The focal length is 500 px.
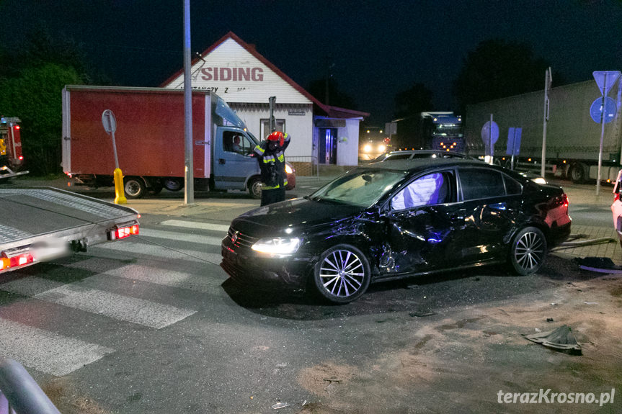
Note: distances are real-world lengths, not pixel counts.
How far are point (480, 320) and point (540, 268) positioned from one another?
2505 mm

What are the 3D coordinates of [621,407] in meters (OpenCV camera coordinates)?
(2.12, 1.37, 3.42)

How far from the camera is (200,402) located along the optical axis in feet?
11.5

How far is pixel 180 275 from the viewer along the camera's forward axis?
675 centimetres

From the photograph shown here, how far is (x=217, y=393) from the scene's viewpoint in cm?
361

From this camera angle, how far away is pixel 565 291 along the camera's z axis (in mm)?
6137

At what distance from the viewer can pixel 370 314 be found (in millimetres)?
5312

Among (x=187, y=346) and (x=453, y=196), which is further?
(x=453, y=196)

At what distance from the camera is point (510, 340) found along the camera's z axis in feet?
15.2

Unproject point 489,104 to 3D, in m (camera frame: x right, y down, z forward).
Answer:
(11.29, -6.47, 31.73)

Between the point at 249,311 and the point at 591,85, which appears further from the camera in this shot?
the point at 591,85

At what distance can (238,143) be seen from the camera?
628 inches

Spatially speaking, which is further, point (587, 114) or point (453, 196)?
point (587, 114)

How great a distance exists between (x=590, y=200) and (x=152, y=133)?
1369 centimetres

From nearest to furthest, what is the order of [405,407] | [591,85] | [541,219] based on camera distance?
[405,407] < [541,219] < [591,85]

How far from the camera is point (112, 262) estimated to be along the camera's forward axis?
7.39m

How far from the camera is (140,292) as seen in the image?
6.00 m

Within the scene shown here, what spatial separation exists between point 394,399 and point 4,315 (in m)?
4.12

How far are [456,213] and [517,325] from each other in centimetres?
161

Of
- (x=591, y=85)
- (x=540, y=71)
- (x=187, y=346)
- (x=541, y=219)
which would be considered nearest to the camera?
(x=187, y=346)

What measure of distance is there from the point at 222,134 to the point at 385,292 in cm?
1095

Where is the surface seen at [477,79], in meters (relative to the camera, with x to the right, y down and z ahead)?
(22.91, -17.56, 69.12)

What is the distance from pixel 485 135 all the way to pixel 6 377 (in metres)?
15.2
